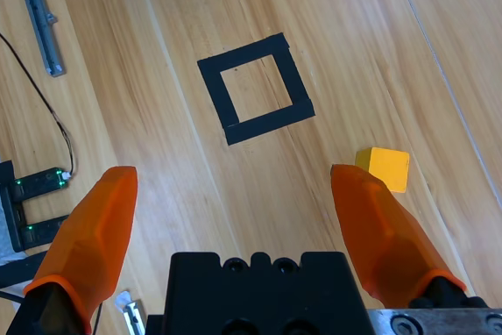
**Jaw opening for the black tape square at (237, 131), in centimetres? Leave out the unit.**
10

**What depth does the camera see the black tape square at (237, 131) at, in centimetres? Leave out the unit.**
38

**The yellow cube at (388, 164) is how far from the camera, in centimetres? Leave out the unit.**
33

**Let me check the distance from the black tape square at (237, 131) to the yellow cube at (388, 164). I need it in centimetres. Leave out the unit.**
16

